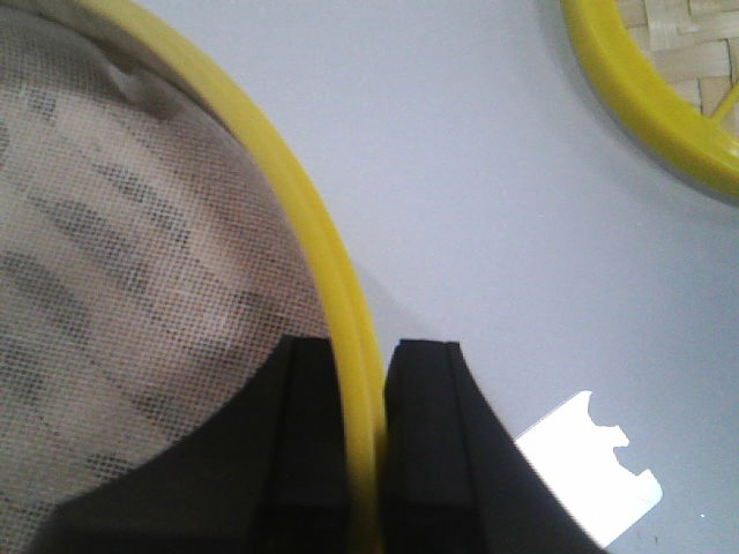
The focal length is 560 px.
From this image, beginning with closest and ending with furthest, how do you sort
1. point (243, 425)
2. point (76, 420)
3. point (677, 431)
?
point (243, 425), point (76, 420), point (677, 431)

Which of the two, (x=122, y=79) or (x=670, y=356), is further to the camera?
(x=670, y=356)

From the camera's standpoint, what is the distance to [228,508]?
0.065m

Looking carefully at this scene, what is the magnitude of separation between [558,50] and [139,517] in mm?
265

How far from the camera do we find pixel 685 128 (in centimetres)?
24.1

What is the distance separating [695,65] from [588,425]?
6.18 inches

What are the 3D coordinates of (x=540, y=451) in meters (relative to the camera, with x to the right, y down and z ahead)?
(0.067, 0.078, 0.223)

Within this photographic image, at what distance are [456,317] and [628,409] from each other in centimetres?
7.8

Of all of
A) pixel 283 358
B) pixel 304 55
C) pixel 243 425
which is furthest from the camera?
pixel 304 55

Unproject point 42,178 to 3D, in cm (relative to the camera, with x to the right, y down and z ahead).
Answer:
(-9.4, -2.1, 16.3)

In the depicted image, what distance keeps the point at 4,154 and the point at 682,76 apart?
0.832 feet

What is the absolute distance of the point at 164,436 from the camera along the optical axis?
0.155 meters

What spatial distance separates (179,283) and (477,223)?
0.132m

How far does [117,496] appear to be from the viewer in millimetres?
66

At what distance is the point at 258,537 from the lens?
0.210 feet

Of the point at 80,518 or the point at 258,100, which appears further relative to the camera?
the point at 258,100

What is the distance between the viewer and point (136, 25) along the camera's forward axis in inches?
4.23

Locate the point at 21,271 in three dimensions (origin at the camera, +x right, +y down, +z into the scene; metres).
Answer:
(-0.098, 0.006, 0.160)

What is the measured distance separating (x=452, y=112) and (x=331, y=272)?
17.7 cm

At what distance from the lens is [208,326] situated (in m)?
0.159

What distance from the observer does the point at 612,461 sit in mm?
225

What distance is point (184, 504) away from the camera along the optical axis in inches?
2.56

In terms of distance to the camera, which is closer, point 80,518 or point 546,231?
point 80,518
